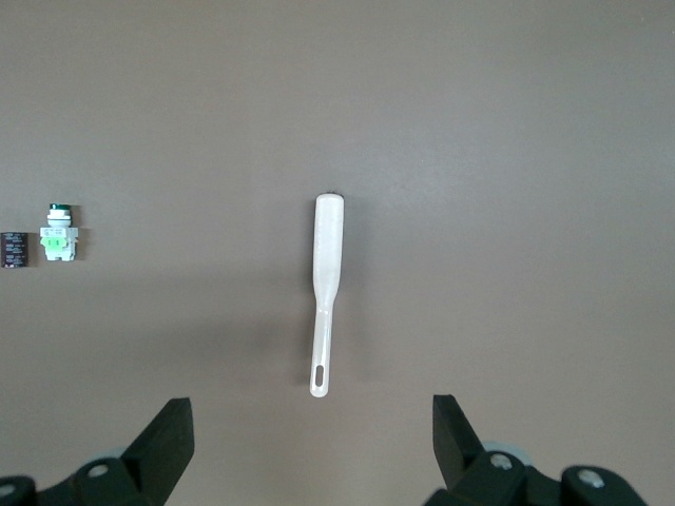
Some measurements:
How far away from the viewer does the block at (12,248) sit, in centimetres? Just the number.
60.9

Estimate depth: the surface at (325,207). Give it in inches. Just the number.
22.5

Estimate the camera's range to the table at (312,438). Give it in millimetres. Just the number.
656

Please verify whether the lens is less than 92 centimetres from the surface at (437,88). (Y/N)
Y

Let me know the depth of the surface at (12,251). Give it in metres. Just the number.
0.609

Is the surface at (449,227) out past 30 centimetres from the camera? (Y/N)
Y

